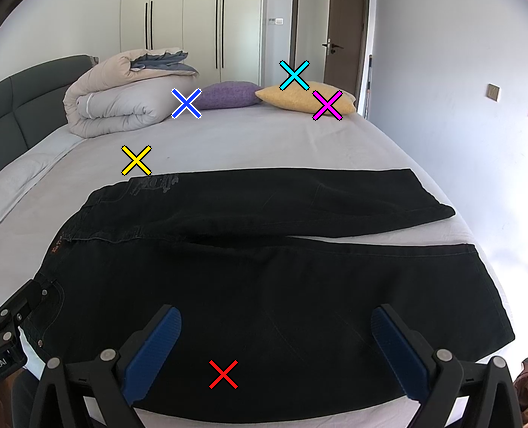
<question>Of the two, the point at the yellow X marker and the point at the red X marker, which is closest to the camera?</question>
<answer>the point at the red X marker</answer>
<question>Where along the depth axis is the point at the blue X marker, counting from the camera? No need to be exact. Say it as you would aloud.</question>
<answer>one thousand three millimetres</answer>
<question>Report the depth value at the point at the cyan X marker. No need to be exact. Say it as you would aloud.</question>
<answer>two thousand six hundred thirty-nine millimetres</answer>
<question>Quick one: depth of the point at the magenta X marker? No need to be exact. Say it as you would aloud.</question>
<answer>eight hundred eighty-seven millimetres</answer>
